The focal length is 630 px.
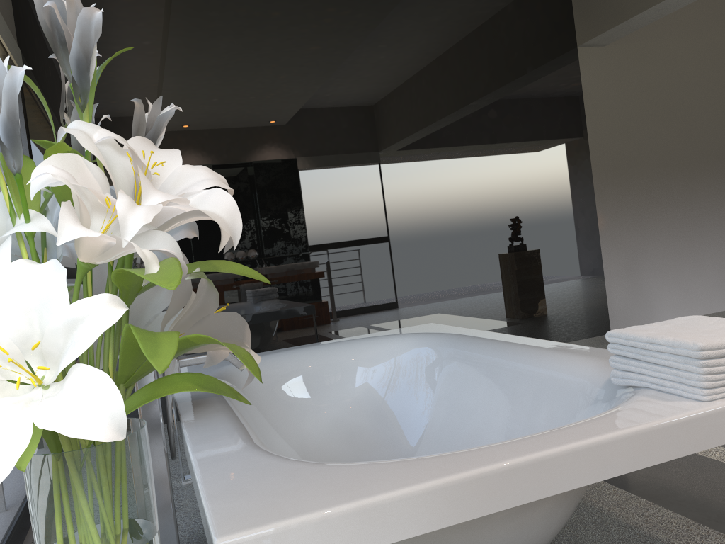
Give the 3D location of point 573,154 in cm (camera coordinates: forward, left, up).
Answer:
(497, -167, 88)

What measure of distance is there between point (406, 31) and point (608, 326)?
2795 millimetres

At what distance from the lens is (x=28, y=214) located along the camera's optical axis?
662 mm

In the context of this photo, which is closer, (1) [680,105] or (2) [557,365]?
(2) [557,365]

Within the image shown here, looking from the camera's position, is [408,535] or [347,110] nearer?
[408,535]

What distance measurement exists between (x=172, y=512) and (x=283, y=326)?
2462mm

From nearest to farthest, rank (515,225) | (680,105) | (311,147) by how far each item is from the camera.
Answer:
(311,147) → (515,225) → (680,105)

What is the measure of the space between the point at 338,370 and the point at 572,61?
347 centimetres

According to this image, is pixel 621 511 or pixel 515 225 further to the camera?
pixel 515 225

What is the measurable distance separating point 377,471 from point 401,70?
377 cm

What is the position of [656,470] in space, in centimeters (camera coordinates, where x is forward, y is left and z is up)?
(226, -106, -74)

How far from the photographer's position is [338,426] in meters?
2.76

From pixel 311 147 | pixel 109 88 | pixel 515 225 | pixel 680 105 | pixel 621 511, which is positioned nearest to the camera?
pixel 621 511

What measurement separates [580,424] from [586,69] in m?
4.40

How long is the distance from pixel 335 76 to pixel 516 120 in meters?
1.46

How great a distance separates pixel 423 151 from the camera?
4538 millimetres

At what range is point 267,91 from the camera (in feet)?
13.7

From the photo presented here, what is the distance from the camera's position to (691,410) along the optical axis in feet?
4.27

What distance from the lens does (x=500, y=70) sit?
15.6ft

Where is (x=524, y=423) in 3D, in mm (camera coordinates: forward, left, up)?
(2082, -537, -522)

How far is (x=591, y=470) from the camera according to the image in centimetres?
120

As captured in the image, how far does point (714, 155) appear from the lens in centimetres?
546

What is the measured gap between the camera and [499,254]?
15.5 feet
